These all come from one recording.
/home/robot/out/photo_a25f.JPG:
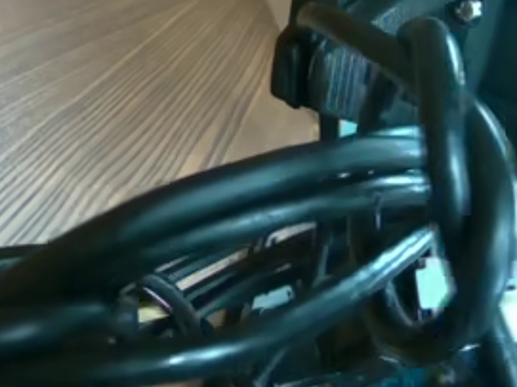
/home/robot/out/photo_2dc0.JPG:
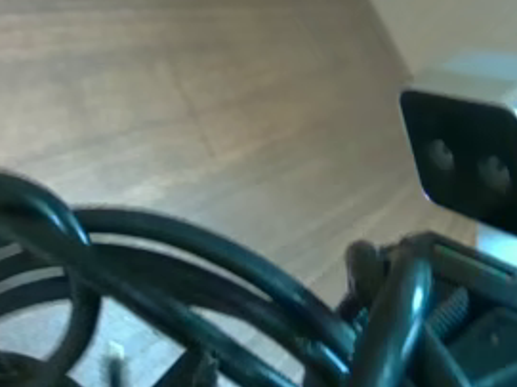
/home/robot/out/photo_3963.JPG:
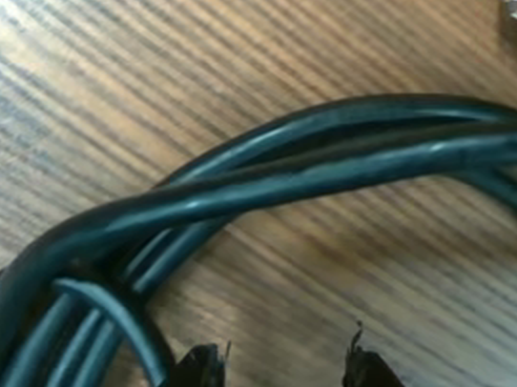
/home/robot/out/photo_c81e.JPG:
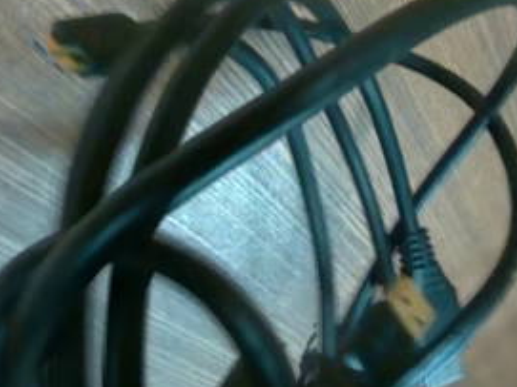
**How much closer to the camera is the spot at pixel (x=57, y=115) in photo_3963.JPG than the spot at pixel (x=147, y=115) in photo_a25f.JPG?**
0.399 m

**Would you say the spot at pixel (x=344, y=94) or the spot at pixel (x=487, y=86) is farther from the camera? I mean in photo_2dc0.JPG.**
the spot at pixel (x=344, y=94)

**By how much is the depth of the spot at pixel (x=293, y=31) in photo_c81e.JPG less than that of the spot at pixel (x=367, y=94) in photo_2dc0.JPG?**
0.544 m

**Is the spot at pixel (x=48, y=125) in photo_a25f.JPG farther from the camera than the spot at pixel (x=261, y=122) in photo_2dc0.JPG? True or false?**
false

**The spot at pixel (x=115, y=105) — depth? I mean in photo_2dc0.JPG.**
0.446 m

